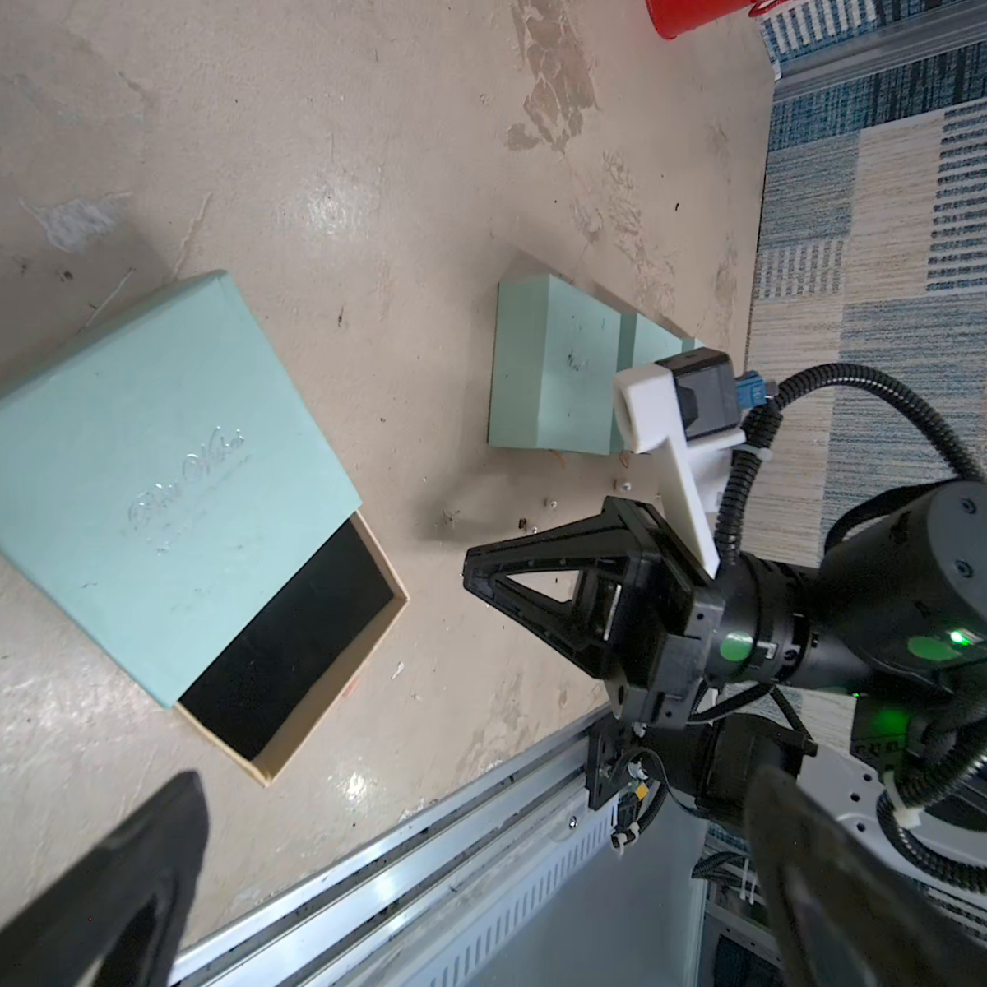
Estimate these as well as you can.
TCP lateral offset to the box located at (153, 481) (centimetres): left 9
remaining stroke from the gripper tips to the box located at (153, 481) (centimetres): 7
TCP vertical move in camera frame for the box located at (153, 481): up
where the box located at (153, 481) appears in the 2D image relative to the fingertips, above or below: above
